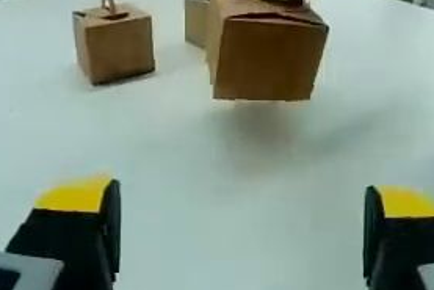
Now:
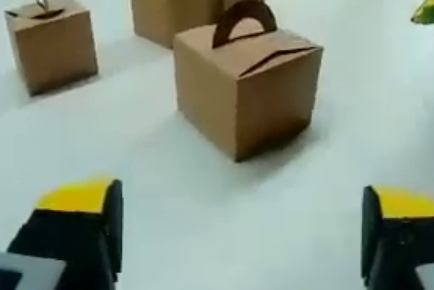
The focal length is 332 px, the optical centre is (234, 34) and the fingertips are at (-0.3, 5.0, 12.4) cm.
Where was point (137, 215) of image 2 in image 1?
[172, 203]
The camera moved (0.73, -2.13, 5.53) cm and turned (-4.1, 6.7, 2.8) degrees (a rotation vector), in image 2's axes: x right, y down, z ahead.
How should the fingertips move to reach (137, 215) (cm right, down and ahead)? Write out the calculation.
In image 1: (172, 203)
Lens distortion: too large to triangulate
Depth by eye: about 20.3 cm
Right of the camera: about -6.9 cm
Down from the camera: about 12.9 cm
From the fingertips = (right, down, depth) - fingertips = (-6.9, 12.9, 20.3) - (-0.3, 5.0, 12.4) = (-6.6, 7.9, 7.9) cm
Would the fingertips close on that exact spot? no
